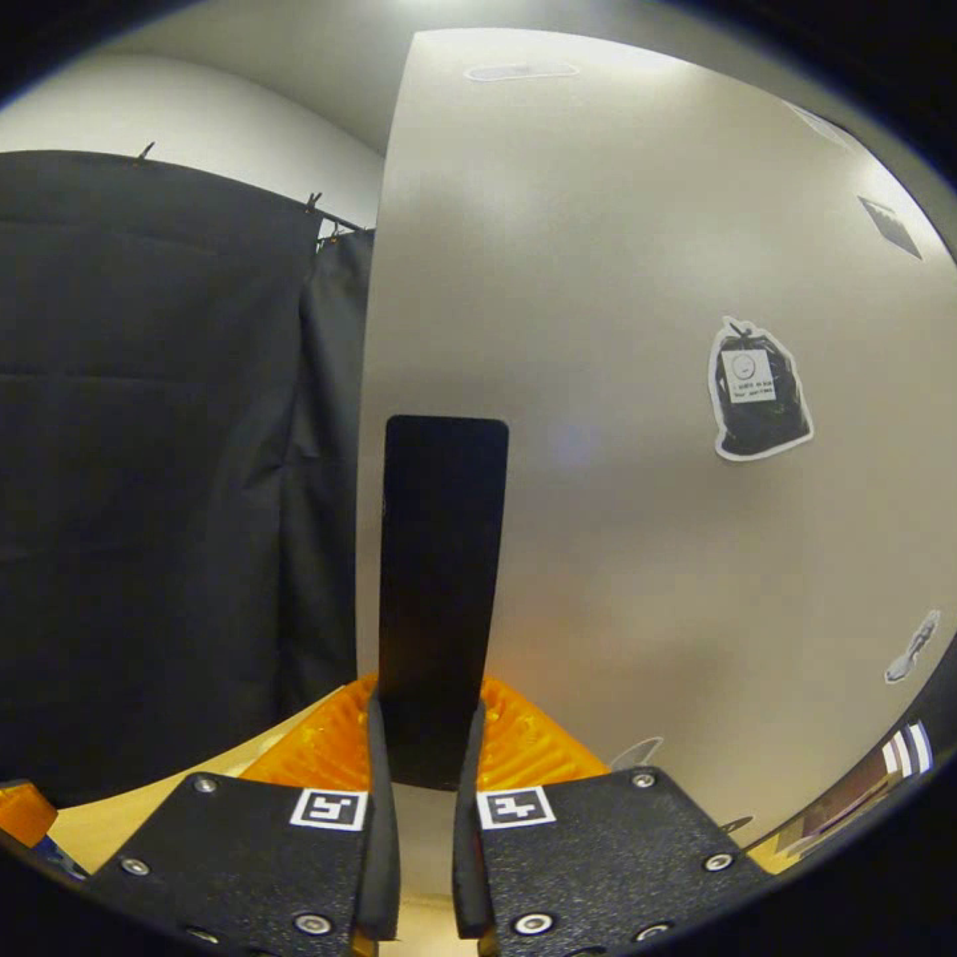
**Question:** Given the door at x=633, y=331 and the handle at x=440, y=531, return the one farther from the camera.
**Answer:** the door

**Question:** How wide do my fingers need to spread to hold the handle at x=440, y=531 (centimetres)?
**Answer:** 3.4 centimetres

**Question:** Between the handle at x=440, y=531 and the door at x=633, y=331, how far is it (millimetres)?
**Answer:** 118 millimetres

